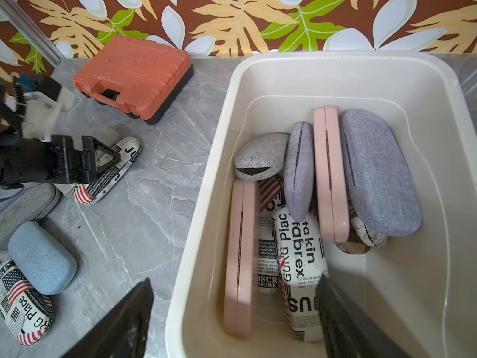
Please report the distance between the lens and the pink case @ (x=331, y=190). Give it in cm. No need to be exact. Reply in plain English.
About 22 cm from the camera.
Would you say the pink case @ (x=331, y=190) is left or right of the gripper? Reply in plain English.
I'm going with right.
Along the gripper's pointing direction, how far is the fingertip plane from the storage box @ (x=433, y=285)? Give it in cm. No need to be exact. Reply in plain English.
It's 6 cm.
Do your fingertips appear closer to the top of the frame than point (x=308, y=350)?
Yes.
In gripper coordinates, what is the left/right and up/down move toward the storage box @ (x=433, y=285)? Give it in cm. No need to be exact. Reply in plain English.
You'd move 18 cm to the right and 7 cm down.
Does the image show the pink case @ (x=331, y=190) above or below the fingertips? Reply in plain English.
The pink case @ (x=331, y=190) appears above the fingertips in the image.
